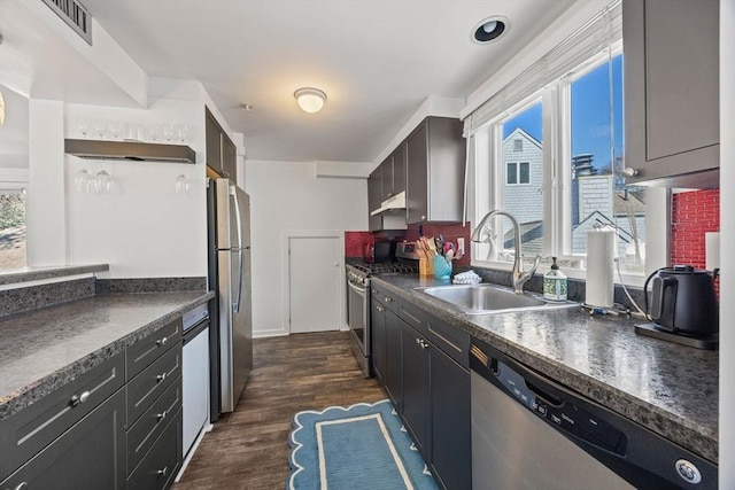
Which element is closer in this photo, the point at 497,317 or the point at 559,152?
the point at 497,317

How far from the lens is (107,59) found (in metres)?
1.61

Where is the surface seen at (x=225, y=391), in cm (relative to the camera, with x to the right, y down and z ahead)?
(-101, 105, 217)

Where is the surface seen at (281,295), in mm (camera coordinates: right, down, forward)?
(-1163, 687, 4117)

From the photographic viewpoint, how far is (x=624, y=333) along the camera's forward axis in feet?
3.19

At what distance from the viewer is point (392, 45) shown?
5.60 feet

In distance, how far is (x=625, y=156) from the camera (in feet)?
2.99

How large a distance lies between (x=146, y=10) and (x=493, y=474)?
2426 millimetres

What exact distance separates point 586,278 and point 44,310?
101 inches

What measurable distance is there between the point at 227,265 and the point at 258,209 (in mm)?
2056

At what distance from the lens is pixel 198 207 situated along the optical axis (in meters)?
2.08

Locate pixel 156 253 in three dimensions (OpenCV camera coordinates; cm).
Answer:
(-142, 5, 204)

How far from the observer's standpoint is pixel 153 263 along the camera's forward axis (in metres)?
2.04

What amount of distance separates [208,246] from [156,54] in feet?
3.88

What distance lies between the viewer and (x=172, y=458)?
151 cm

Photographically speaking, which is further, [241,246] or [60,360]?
[241,246]

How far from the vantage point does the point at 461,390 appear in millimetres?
1228

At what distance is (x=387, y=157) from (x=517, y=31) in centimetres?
189

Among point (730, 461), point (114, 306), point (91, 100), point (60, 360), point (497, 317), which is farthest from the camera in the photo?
point (91, 100)

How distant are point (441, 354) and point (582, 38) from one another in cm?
155

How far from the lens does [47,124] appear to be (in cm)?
187

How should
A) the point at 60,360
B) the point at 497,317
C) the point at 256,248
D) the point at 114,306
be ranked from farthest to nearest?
1. the point at 256,248
2. the point at 114,306
3. the point at 497,317
4. the point at 60,360

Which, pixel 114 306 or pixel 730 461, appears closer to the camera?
pixel 730 461
